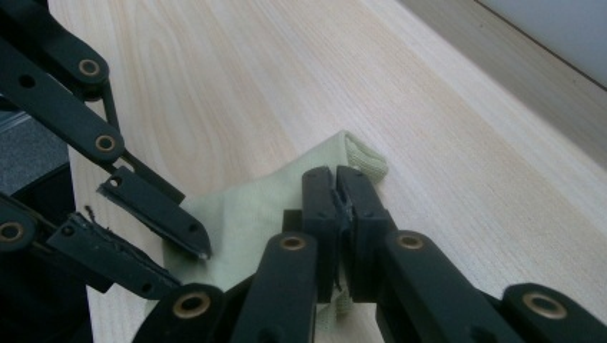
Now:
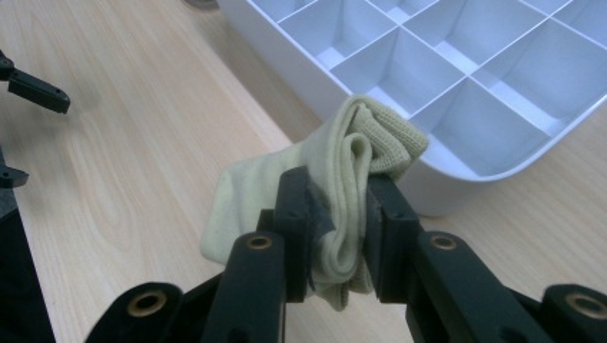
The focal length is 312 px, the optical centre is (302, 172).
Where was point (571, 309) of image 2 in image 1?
on the gripper
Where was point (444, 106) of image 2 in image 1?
out of view
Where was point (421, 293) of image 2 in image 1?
on the gripper
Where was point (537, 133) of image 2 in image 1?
out of view
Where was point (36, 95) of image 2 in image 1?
moved
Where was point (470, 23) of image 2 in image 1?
out of view
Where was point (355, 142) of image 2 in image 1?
moved
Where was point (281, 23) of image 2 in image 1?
out of view
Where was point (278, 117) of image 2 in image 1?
[436, 22]
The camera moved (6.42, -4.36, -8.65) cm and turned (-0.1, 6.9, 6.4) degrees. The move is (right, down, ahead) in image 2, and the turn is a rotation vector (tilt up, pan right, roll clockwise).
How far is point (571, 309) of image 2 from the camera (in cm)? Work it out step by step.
Match in image 1: it moves with the camera, so can't triangulate
Depth by eye: about 5.3 cm
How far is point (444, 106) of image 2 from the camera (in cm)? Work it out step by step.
Match in image 1: out of view, so can't triangulate
Depth by eye: about 21.0 cm
